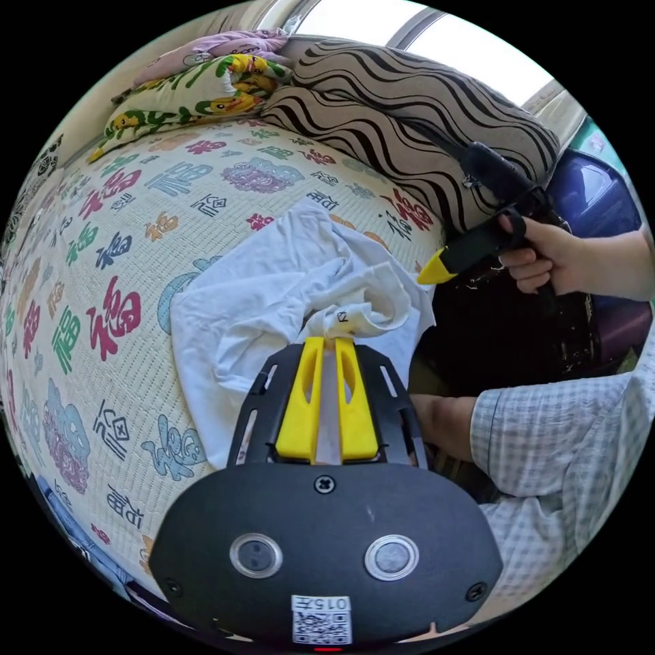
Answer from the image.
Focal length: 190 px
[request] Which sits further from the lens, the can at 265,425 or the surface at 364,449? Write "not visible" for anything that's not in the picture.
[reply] not visible
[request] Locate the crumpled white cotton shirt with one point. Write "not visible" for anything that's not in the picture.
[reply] 286,286
